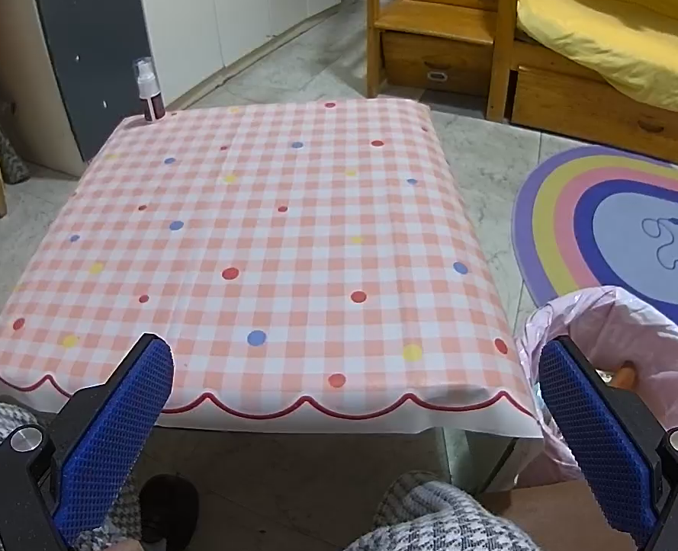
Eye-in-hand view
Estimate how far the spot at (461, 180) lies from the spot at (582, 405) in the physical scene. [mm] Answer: 1189 millimetres
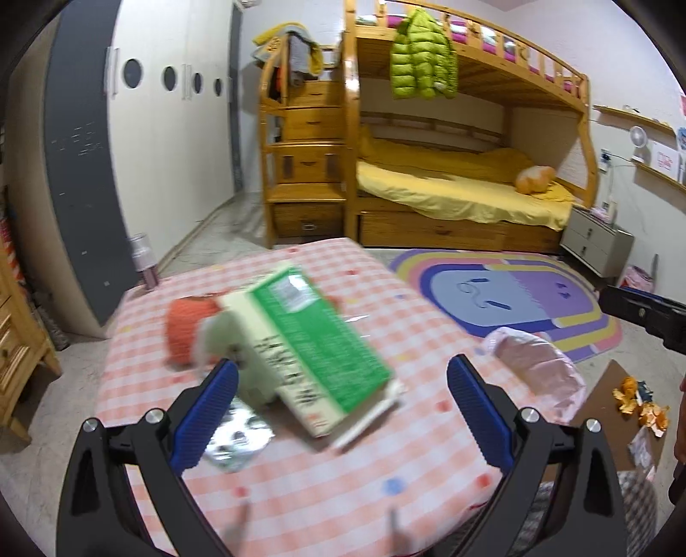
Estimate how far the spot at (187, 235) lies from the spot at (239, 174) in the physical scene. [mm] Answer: 1151 millimetres
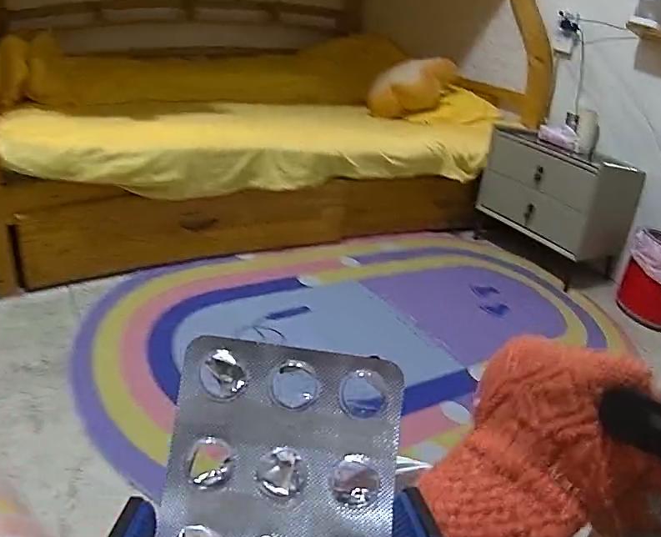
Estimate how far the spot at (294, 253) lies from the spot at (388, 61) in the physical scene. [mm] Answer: 1533 millimetres
